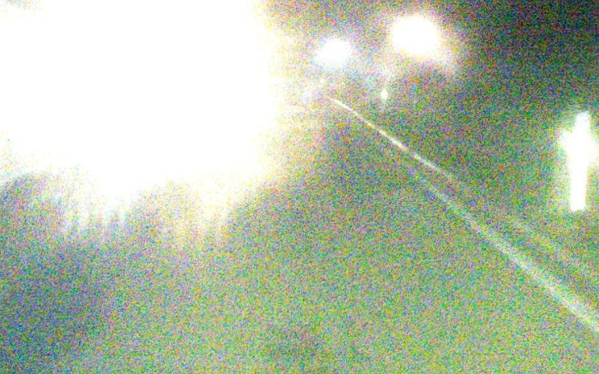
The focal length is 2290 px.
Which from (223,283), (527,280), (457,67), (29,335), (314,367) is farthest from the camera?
(457,67)

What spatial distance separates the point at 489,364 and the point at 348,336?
1.31 metres

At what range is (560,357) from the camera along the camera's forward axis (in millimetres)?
12150

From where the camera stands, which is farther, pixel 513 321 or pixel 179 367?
pixel 513 321

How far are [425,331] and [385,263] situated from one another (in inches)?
193

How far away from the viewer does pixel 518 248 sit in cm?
1925

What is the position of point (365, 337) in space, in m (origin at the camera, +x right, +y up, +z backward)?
(0.37, -0.84, -12.98)

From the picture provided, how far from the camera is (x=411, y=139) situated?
6034cm

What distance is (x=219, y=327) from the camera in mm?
13411

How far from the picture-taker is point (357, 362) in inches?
470

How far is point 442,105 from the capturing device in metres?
60.2

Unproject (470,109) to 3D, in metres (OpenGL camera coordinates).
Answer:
(4.51, 2.02, -60.18)

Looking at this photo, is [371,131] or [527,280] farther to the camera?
[371,131]

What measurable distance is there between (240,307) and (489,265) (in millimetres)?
3604

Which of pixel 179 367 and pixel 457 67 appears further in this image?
pixel 457 67

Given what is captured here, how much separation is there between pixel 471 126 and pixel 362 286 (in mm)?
44527

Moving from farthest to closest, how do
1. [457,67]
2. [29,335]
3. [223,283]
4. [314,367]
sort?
1. [457,67]
2. [223,283]
3. [29,335]
4. [314,367]

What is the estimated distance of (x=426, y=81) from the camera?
60193 mm

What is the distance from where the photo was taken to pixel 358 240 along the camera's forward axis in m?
20.1

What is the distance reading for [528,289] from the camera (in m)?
15.4

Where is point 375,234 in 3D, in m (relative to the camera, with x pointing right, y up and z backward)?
(0.68, -0.42, -20.41)

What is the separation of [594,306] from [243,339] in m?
3.05

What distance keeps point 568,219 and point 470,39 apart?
127ft
